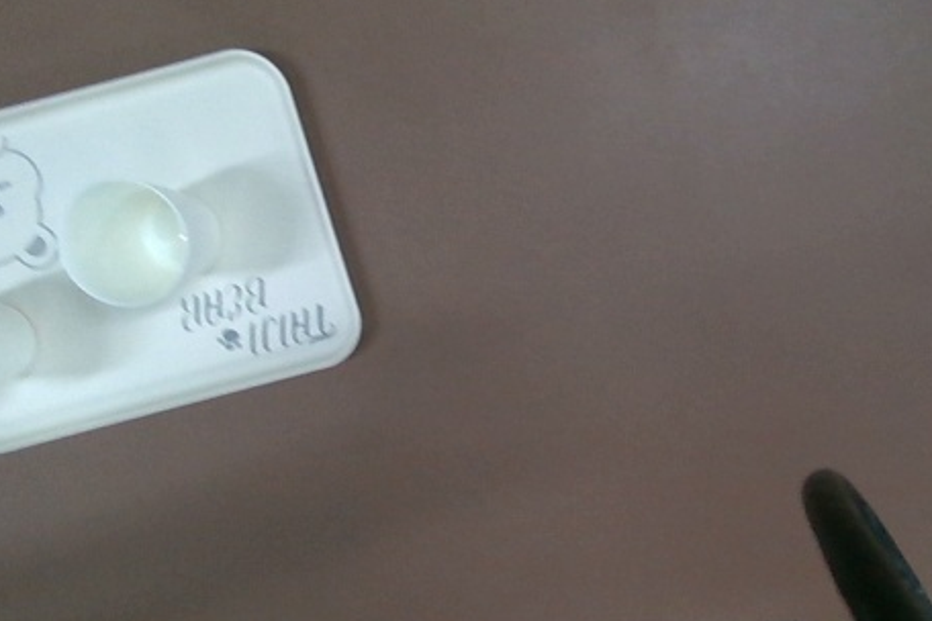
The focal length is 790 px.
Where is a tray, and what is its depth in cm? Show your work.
Position in the image: (168, 111)
Endpoints: (70, 93), (153, 413)
Size in the image = √((153 - 70)² + (413 - 93)²) = 331 px
Real size ≈ 22.6 cm
Depth = focal length · real size / size in the image = 790 · 22.6 / 331 = 53.9 cm
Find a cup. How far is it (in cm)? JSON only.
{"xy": [135, 246], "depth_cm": 52.3}
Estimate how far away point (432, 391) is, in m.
0.579
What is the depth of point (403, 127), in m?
0.543
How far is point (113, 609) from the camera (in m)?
0.604
